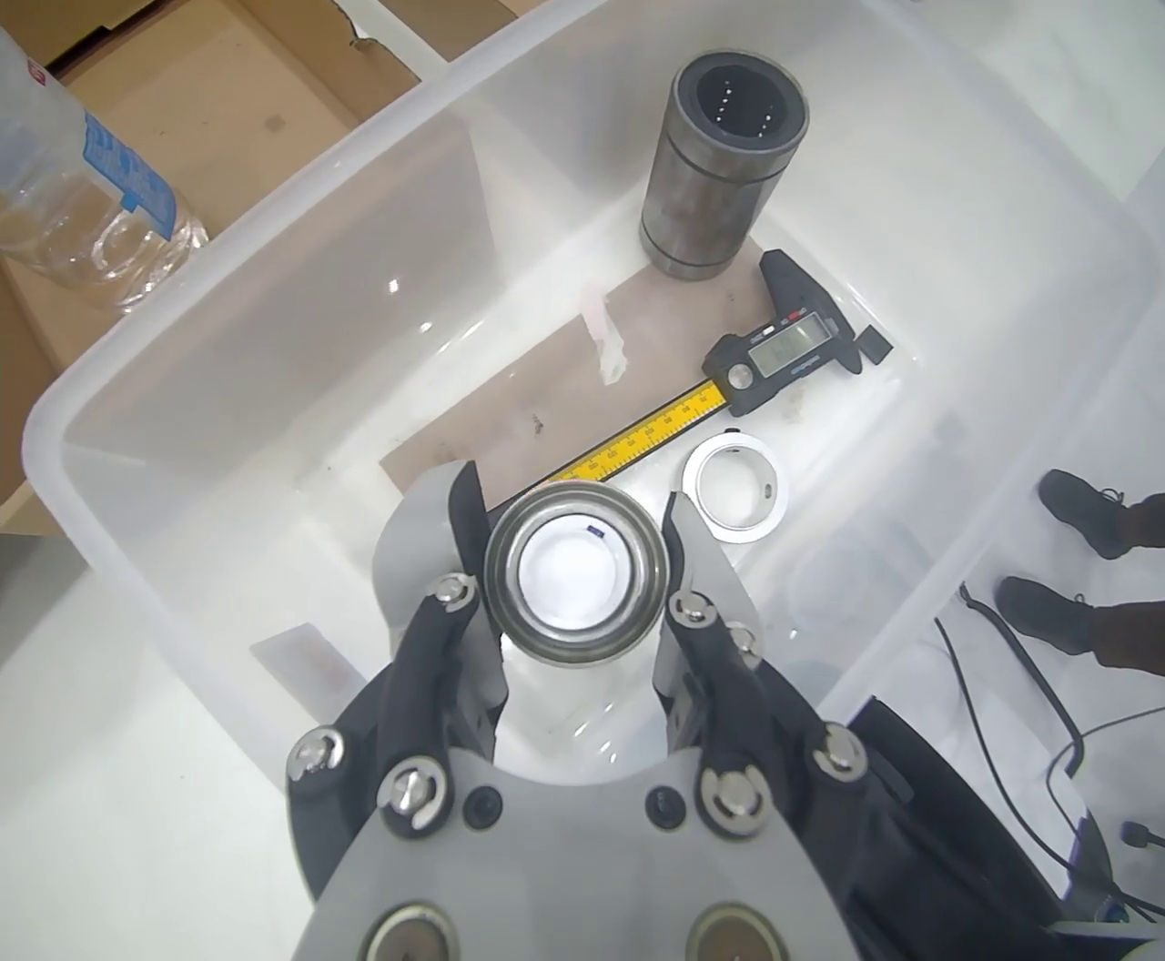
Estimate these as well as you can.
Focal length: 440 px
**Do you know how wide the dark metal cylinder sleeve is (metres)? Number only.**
0.049

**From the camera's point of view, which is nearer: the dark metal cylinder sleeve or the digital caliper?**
dark metal cylinder sleeve

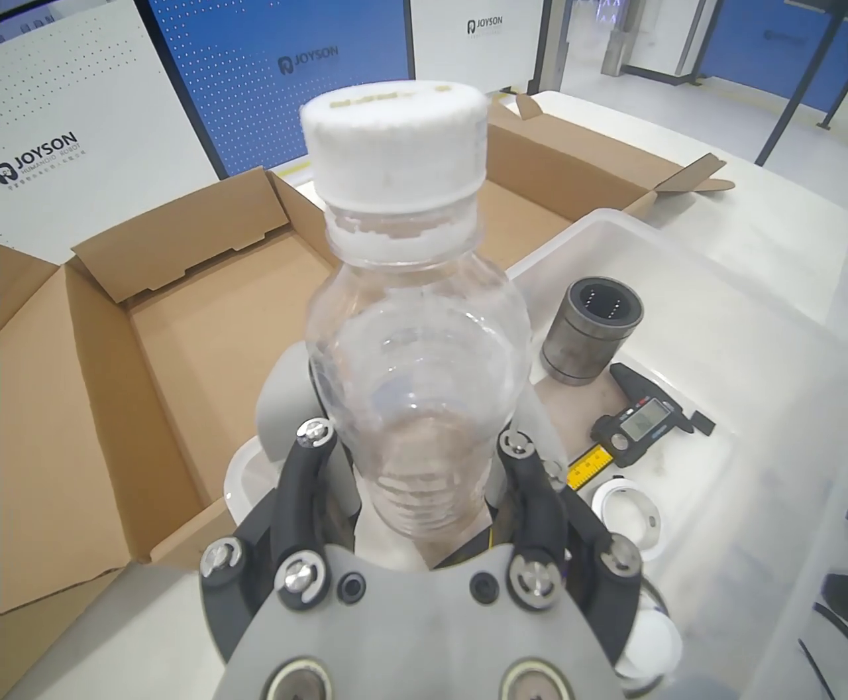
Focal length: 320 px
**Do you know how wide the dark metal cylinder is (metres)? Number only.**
0.049

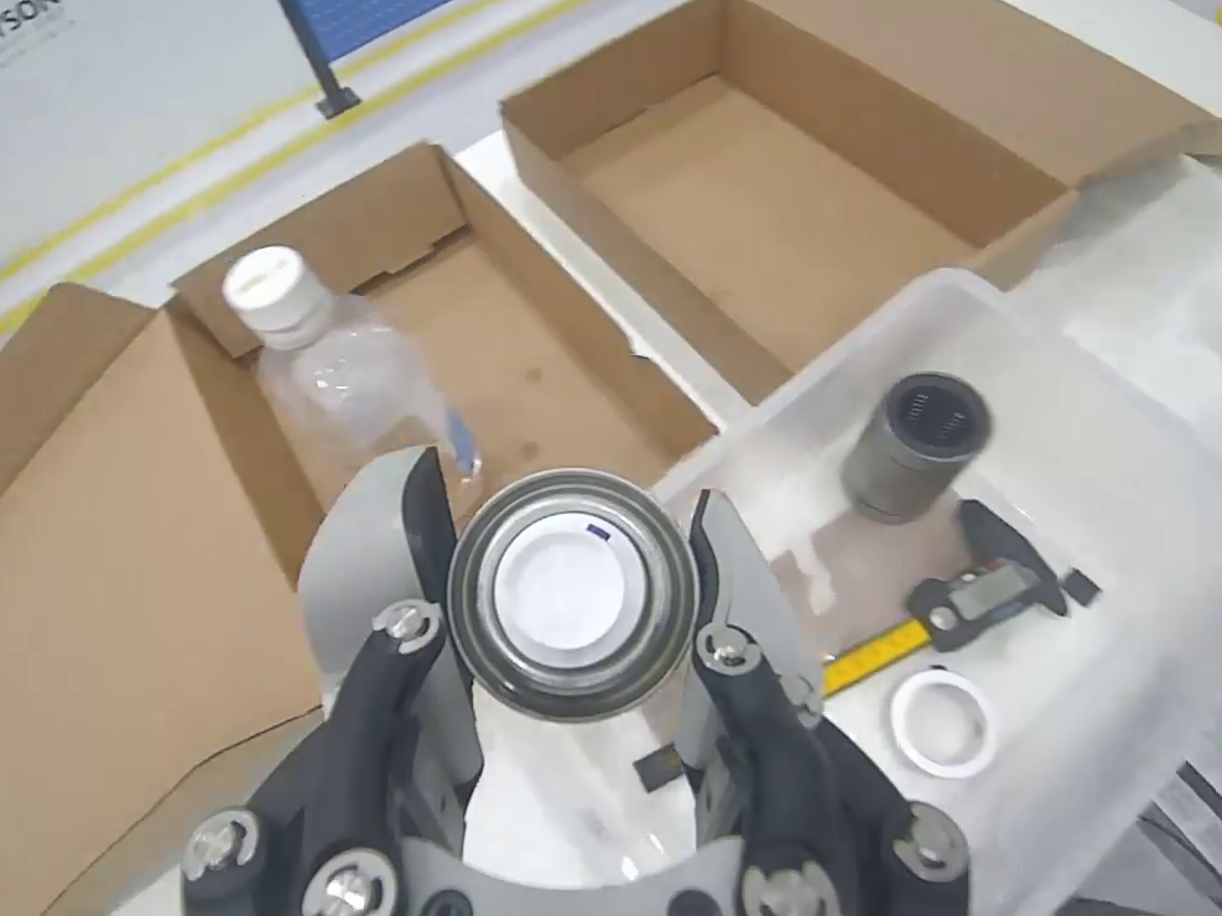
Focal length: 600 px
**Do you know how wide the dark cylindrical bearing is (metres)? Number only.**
0.051

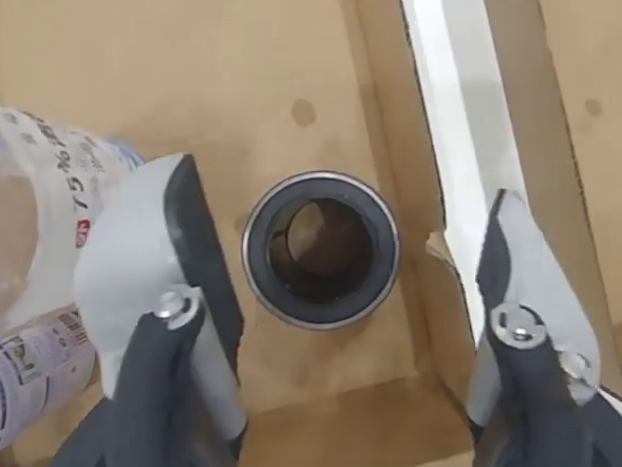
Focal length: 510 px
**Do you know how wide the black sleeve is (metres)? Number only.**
0.050

